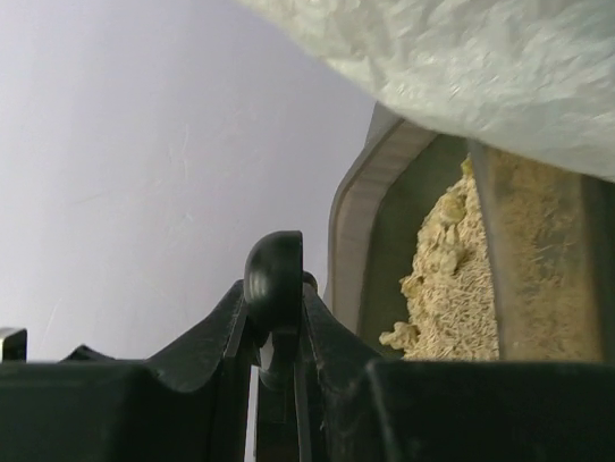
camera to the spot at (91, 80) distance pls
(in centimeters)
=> ~72.0 centimeters
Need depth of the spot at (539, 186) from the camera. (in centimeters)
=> ~20.0 centimeters
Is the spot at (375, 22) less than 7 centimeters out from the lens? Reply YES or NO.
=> NO
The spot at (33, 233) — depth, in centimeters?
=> ~70.7 centimeters
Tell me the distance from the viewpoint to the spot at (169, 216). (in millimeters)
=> ~756 millimeters
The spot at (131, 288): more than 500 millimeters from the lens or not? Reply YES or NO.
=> YES
